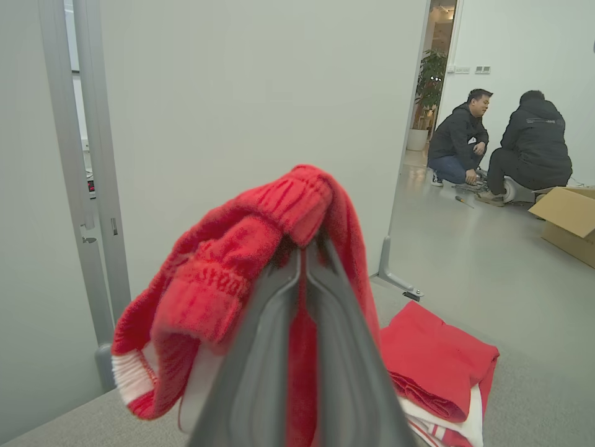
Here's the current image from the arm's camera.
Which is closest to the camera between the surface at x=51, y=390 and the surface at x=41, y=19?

the surface at x=41, y=19

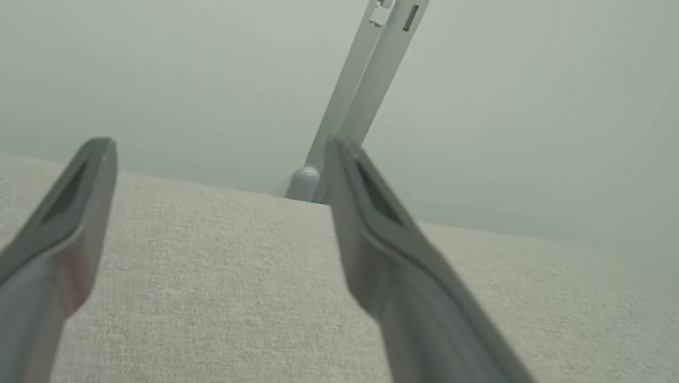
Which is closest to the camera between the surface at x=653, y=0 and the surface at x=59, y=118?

the surface at x=59, y=118

